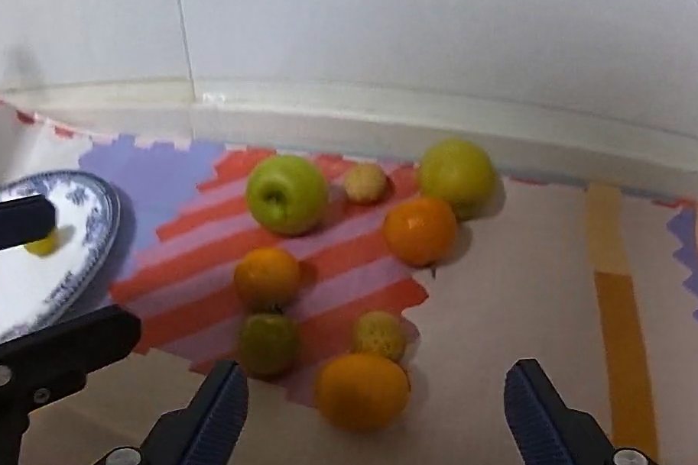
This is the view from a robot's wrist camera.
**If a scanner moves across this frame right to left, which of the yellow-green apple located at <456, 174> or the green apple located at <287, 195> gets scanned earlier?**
the yellow-green apple

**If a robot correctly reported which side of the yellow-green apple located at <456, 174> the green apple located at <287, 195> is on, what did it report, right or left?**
left

